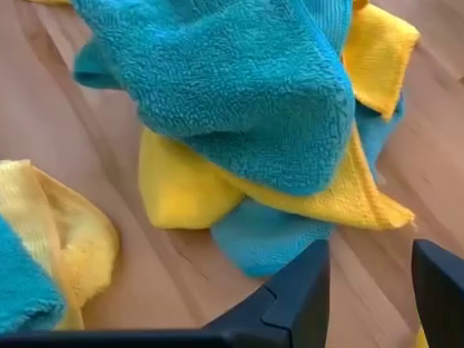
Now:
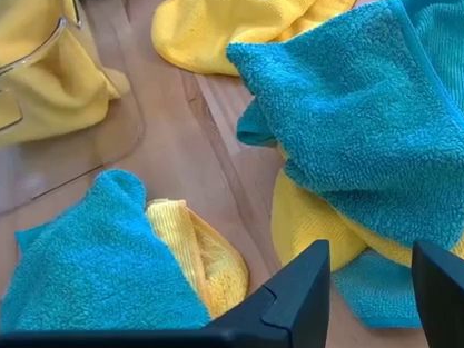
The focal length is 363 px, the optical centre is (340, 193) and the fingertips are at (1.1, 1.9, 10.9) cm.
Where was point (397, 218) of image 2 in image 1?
[265, 160]
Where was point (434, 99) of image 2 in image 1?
[296, 24]
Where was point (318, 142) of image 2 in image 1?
[161, 79]
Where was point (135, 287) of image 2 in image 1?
out of view
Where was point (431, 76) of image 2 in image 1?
out of view
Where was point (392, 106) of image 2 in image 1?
[246, 33]
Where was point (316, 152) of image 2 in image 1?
[159, 91]
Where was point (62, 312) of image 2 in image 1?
out of view
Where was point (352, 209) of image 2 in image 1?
[218, 155]
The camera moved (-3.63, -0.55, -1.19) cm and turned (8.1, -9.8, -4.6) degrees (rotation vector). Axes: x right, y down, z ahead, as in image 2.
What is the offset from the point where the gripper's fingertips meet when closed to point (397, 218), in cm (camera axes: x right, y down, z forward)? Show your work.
Same point in image 1: (265, 160)
Lens distortion: small
Without the rotation = (265, 160) rotated by (-8.1, 9.8, 4.6) degrees = (329, 208)
Shift in x = 329 - 397 = -68 px
Pixels from centre = 329 - 340 = -11 px
Depth = (focal length * move right - pixels from centre * move ahead) / shift = (363 * (-3.63) - (-11) * (-1.19)) / (-68) = (-1317.69 - 13.09) / (-68) = -1330.78 / (-68) = 19.6 cm
Right of the camera = (x - centre x) * depth / focal length = (397 - 340) * 19.6 / 363 = 3.1 cm
Down from the camera = (y - centre y) * depth / focal length = (218 - 193) * 19.6 / 363 = 1.3 cm
From the fingertips = (right, down, depth) - fingertips = (3.1, 1.3, 19.6) - (1.1, 1.9, 10.9) = (2.0, -0.6, 8.7) cm
Between the fingers? no
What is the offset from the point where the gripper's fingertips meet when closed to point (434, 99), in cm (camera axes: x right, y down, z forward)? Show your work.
Same point in image 1: (296, 24)
Lens distortion: small
Without the rotation = (296, 24) rotated by (-8.1, 9.8, 4.6) degrees = (370, 83)
Shift in x = 370 - 434 = -64 px
Pixels from centre = 370 - 340 = 30 px
Depth = (focal length * move right - pixels from centre * move ahead) / shift = (363 * (-3.63) - 30 * (-1.19)) / (-64) = (-1317.69 - (-35.7)) / (-64) = -1281.99 / (-64) = 20.0 cm
Right of the camera = (x - centre x) * depth / focal length = (434 - 340) * 20.0 / 363 = 5.2 cm
Down from the camera = (y - centre y) * depth / focal length = (99 - 193) * 20.0 / 363 = -5.2 cm
From the fingertips = (right, down, depth) - fingertips = (5.2, -5.2, 20.0) - (1.1, 1.9, 10.9) = (4.1, -7.1, 9.1) cm
Between the fingers? no
